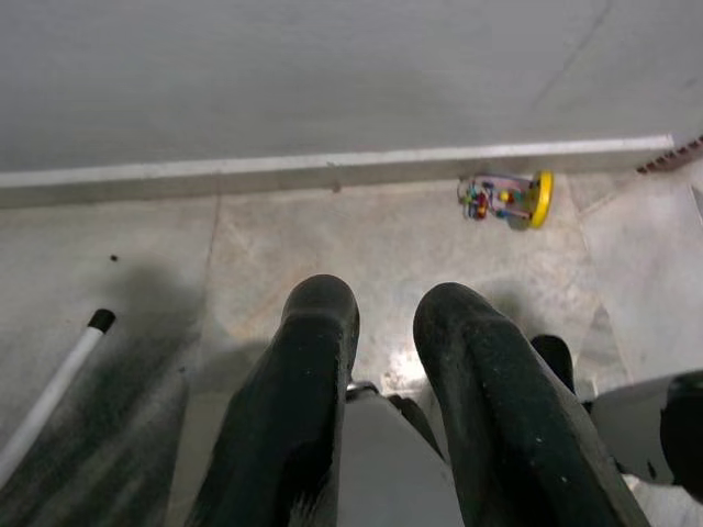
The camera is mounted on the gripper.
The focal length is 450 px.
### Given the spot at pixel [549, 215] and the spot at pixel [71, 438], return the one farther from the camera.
The spot at pixel [549, 215].

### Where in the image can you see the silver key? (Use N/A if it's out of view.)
N/A

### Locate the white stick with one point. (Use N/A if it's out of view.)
[49, 390]

